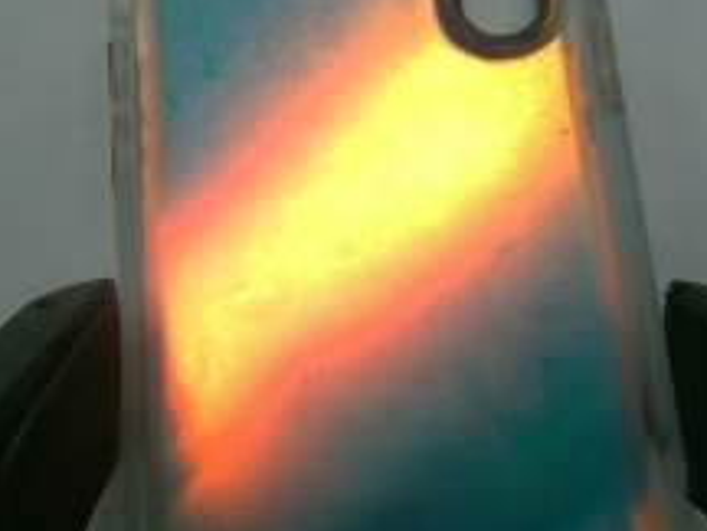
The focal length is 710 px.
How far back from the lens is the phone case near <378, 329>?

8.8 cm

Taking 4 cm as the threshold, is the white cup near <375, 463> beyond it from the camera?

no white cup in this image

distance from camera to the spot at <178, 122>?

9.1 cm

